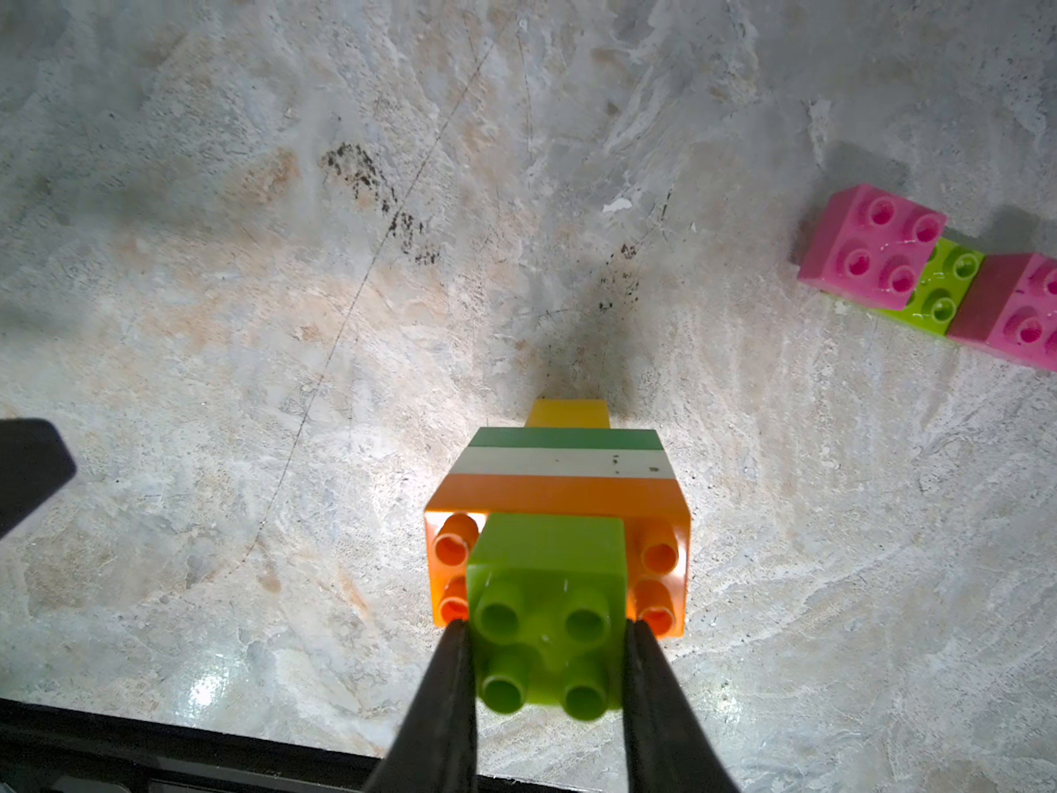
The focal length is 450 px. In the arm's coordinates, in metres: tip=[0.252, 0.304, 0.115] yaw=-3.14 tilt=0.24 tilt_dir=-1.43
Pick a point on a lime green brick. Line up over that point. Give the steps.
Lime green brick: pixel (549, 569)
Where the gripper would land: (555, 645)
Error right in the picture: about -0.001 m
Error up in the picture: about 0.021 m
Picture right, in the arm's axes = (cos(yaw), sin(yaw)) = (cos(-3.14), sin(-3.14)) = (-1.000, -0.002)
Picture up, in the arm's axes = (-sin(yaw), cos(yaw)) = (0.002, -1.000)
Move = error right * picture right + error up * picture up = -0.001 * (-1.000, -0.002) + 0.021 * (0.002, -1.000) = (0.001, -0.021) m
Target = tip + move = (0.252, 0.304) + (0.001, -0.021) = (0.253, 0.283) m
Distance to move = sqrt(0.001^2 + (-0.021)^2) = 0.021 m
Lined up before the move (within 0.02 m)? 0.021 >= 0.02, so no
